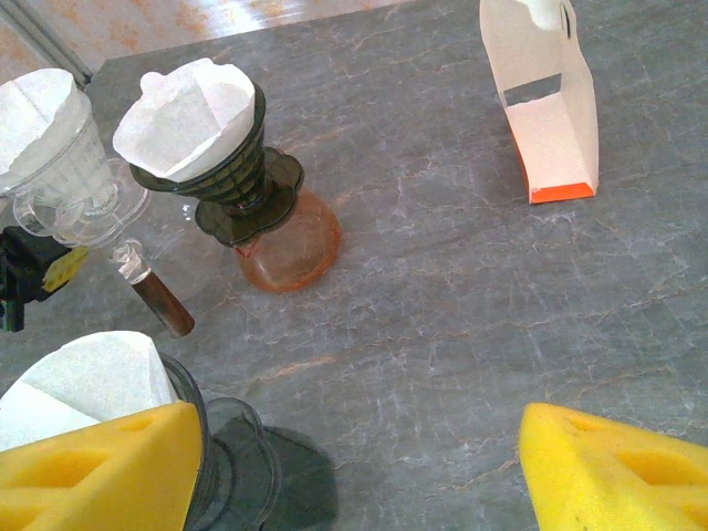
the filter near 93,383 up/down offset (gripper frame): 6.3 cm down
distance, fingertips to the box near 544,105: 42.4 cm
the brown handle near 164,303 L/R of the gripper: left
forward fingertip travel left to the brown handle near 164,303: 24.1 cm
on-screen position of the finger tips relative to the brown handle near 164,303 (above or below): below
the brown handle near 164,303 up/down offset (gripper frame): 11.7 cm down
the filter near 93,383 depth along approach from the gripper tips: 8.3 cm
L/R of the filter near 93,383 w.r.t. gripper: left
